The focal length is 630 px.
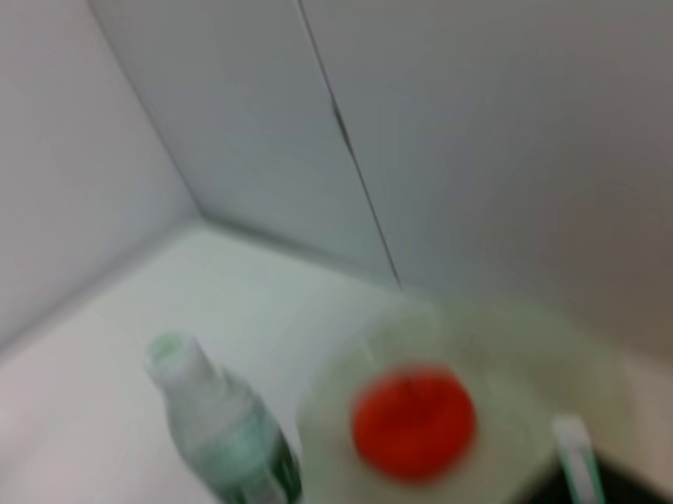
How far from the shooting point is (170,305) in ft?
2.309

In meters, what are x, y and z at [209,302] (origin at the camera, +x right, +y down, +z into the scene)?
(-0.144, 0.053, 0.684)

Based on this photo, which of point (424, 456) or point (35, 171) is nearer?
point (424, 456)

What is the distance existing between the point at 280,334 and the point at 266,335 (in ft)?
0.050

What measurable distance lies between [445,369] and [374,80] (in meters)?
0.224

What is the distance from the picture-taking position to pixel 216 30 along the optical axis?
0.569m

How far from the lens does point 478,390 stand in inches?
18.55

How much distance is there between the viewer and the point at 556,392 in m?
0.445

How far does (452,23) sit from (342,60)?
11.5 centimetres

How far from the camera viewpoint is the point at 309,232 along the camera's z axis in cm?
71.3

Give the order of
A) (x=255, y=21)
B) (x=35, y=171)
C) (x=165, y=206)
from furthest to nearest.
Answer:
(x=165, y=206)
(x=35, y=171)
(x=255, y=21)

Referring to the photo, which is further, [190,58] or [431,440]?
[190,58]

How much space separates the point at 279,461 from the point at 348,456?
5.2 centimetres

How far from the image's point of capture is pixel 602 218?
398mm

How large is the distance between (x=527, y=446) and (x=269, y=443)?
169 millimetres

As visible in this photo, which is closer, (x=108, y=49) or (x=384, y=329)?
(x=384, y=329)

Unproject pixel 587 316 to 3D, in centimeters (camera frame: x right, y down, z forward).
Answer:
(17.9, 4.7, 47.1)

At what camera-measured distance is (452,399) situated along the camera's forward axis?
0.424 meters

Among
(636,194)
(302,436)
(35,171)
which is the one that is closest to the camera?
(636,194)

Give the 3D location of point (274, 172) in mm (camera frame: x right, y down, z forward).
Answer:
(-73, -86, 674)

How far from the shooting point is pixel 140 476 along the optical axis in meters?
0.522

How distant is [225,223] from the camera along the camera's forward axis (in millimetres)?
868

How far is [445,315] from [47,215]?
20.79 inches
